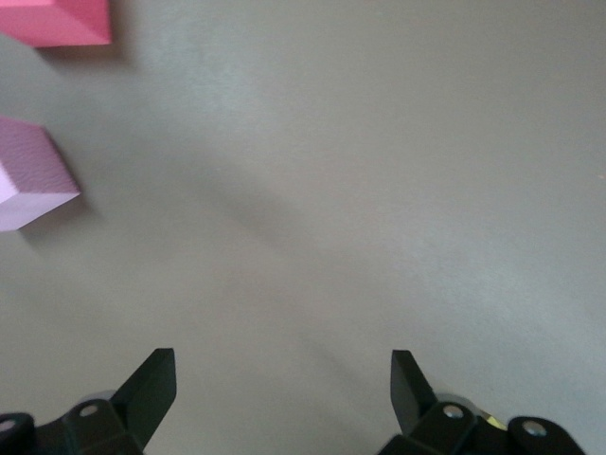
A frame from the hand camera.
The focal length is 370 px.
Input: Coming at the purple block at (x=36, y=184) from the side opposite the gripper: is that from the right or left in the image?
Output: left
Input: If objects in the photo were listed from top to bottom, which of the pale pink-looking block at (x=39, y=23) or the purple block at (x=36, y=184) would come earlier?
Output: the pale pink-looking block
